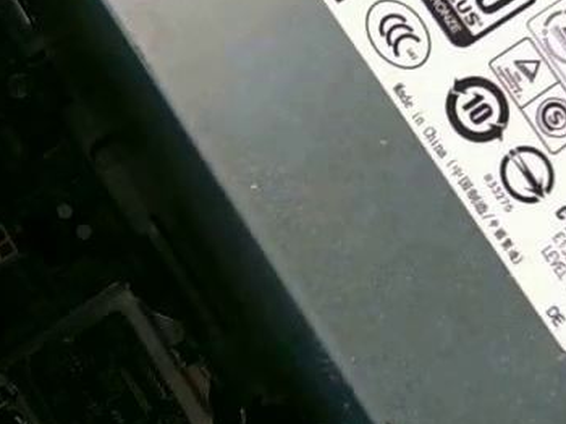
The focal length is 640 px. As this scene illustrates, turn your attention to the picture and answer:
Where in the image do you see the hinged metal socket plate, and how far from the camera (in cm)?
(97, 395), 18.9 cm

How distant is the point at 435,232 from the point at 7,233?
15.1cm

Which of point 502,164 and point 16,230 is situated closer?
point 502,164

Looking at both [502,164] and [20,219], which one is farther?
[20,219]

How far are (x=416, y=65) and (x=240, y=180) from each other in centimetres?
2.2

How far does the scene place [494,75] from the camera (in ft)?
0.219

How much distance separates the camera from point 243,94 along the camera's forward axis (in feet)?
0.203

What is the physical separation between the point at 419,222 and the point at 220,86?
2.3cm

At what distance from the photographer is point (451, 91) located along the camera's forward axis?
0.216 feet

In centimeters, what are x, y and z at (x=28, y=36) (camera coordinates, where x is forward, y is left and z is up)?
(19.9, 8.2, 5.7)

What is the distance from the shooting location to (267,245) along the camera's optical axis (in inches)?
2.39

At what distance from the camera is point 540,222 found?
6.6 centimetres

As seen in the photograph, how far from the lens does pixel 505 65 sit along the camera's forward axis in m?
0.067

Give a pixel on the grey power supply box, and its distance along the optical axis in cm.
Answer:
(380, 96), 6.4 cm

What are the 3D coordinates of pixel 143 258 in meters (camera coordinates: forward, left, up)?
(0.197, 0.043, -0.014)

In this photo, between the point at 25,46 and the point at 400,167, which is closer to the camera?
the point at 400,167

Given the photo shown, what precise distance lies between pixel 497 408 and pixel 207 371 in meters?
0.142

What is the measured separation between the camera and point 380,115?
64 mm

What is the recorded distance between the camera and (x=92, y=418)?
7.41 inches
